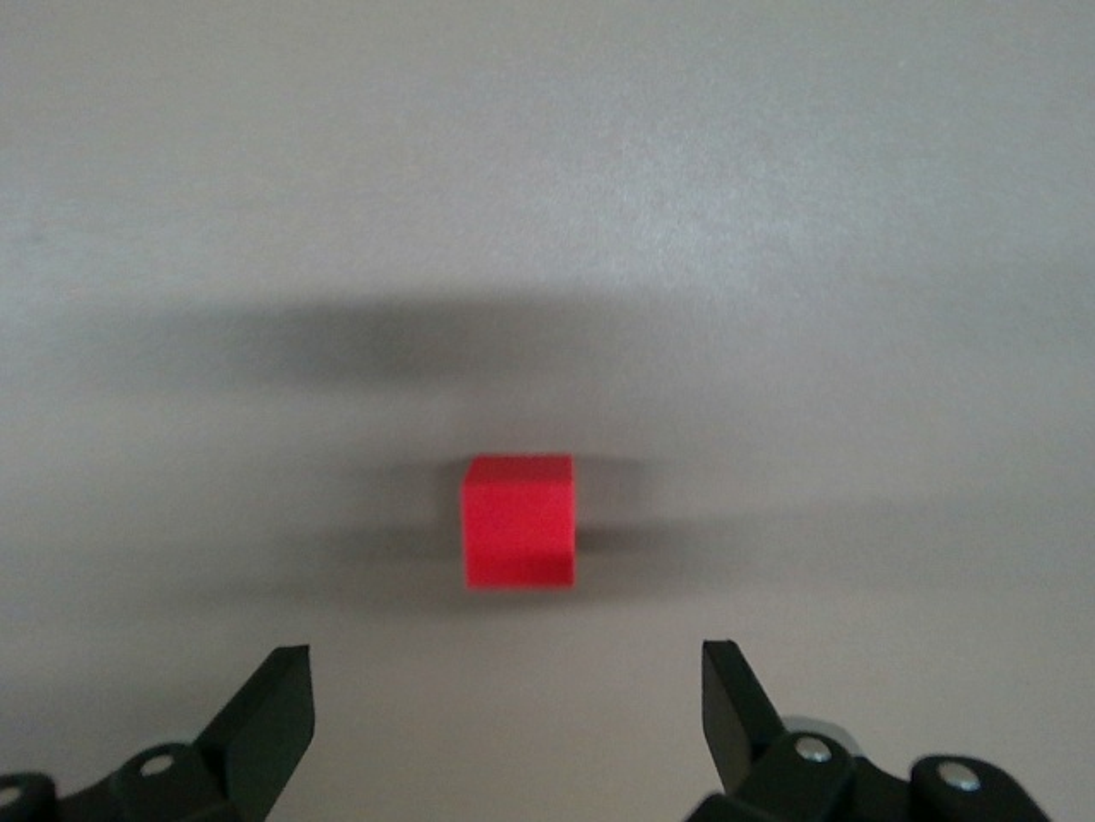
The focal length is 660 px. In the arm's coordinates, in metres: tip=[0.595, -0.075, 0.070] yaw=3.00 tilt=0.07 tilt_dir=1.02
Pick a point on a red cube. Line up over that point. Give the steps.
Red cube: at (519, 497)
Where the gripper would land: (518, 588)
Gap right in the image ~ 0.001 m
Gap up in the image ~ 0.028 m
Image right, in the arm's axes = (cos(yaw), sin(yaw)) = (cos(3.00), sin(3.00)) = (-0.990, 0.141)
Image up, in the arm's axes = (-sin(yaw), cos(yaw)) = (-0.141, -0.990)
Move = gap right * image right + gap up * image up = 0.001 * (-0.990, 0.141) + 0.028 * (-0.141, -0.990) = (-0.005, -0.028) m
Target = tip + move = (0.595, -0.075) + (-0.005, -0.028) = (0.590, -0.103) m
Distance to move = sqrt((-0.005)**2 + (-0.028)**2) = 0.028 m
Lined up before the move (within 0.02 m)? 0.028 >= 0.02, so no
